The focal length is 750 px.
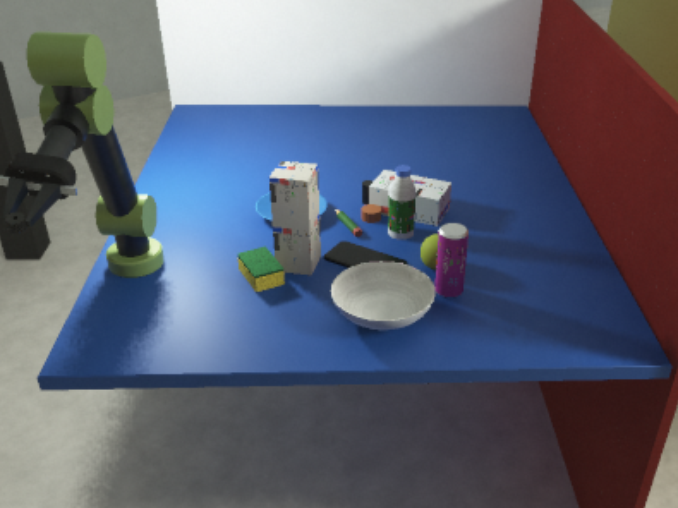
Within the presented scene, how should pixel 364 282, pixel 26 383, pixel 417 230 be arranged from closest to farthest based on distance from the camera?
1. pixel 364 282
2. pixel 417 230
3. pixel 26 383

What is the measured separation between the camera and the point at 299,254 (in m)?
1.420

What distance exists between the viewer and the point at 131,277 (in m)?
1.436

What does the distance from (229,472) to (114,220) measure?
756 millimetres

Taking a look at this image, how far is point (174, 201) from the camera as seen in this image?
5.575 feet

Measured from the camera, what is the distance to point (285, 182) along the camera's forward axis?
52.91 inches

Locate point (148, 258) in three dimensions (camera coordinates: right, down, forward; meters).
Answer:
(-0.357, 0.009, 1.435)

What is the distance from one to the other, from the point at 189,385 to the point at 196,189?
25.45 inches

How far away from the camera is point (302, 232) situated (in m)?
1.391

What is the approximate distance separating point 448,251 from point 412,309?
123 mm

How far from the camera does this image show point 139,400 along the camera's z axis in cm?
205.9

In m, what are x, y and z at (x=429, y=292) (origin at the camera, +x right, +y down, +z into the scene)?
(0.162, 0.069, 1.319)

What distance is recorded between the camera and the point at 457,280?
4.414 feet

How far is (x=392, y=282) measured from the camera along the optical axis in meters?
1.380

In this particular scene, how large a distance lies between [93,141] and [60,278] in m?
1.444

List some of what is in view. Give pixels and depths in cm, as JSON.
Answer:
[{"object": "box", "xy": [296, 217], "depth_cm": 137.7}, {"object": "bottle", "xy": [402, 205], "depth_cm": 150.5}, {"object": "bowl", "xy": [383, 294], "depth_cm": 137.3}, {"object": "sponge", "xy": [261, 268], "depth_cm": 139.5}]

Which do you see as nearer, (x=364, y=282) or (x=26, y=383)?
(x=364, y=282)

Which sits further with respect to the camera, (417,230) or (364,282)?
(417,230)
